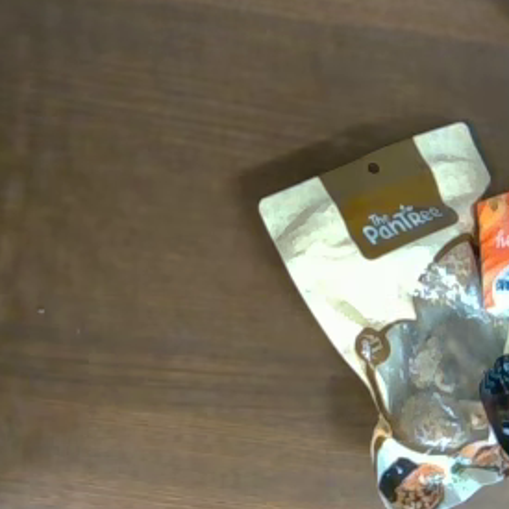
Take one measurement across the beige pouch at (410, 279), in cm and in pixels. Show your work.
Physical span ≈ 21.5 cm
Edge pixels: (360, 160), (496, 480)
Span in the image = sqrt((496 - 360)^2 + (480 - 160)^2) = 348 px
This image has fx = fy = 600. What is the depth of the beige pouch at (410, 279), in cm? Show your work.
Depth = focal length * physical span / span in the image = 600 * 21.5 / 348 = 37.1 cm
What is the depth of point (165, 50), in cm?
41.2
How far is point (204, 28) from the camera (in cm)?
41.5
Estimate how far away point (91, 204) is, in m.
0.400
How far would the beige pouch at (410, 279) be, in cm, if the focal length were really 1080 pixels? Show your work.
Depth = focal length * physical span / span in the image = 1080 * 21.5 / 348 = 66.7 cm
